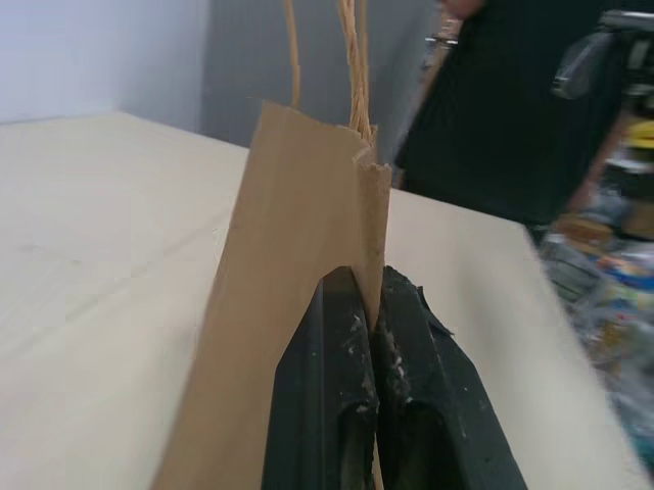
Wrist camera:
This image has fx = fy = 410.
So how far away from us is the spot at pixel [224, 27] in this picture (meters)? 0.868 meters
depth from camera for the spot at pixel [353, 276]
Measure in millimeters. 76 millimeters
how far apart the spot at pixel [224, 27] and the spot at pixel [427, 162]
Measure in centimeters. 52.8 centimeters
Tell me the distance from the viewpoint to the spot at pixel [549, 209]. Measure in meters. 0.853 meters
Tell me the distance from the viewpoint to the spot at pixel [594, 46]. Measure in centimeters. 19.9 centimeters
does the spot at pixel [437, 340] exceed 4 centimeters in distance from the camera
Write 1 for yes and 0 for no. 1
